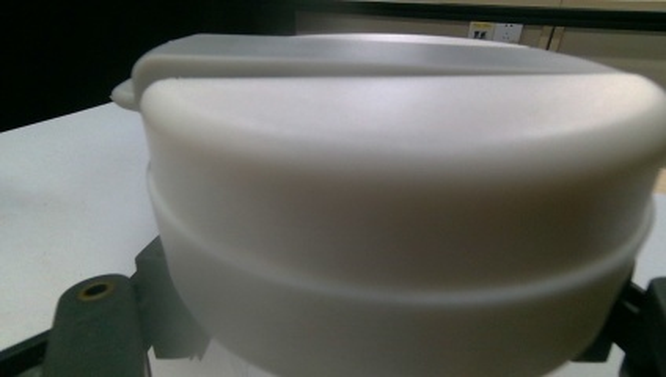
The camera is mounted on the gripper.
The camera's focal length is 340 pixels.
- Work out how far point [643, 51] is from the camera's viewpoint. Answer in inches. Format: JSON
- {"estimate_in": 42.2}
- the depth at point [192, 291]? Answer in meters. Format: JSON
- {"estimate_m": 0.070}
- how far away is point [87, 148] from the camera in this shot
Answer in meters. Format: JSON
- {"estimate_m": 0.353}
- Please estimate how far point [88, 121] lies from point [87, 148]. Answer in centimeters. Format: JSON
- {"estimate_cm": 9.0}
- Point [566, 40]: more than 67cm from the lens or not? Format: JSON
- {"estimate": true}
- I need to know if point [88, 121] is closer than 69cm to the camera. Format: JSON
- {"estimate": true}
